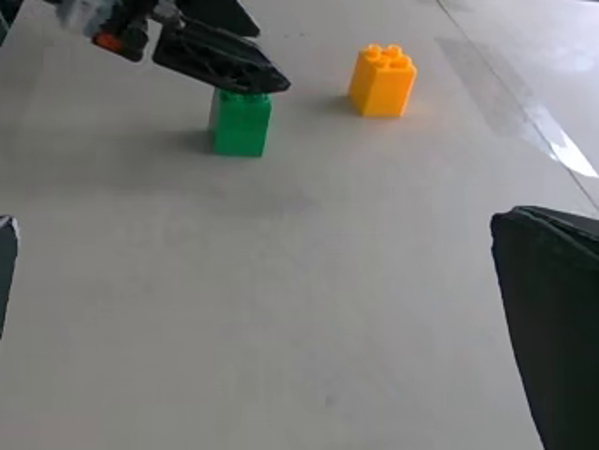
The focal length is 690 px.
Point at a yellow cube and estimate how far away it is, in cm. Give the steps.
Position in the image: (385, 75)
Endpoints: (352, 81), (413, 81)
Size in pixels = 413 − 352 = 61 px
Actual size ≈ 4.1 cm
Distance from the camera = focal length × actual size / size in pixels = 690 × 4.1 / 61 = 46.4 cm
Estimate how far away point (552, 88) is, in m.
0.543
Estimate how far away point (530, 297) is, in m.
0.090
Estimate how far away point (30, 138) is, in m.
0.406
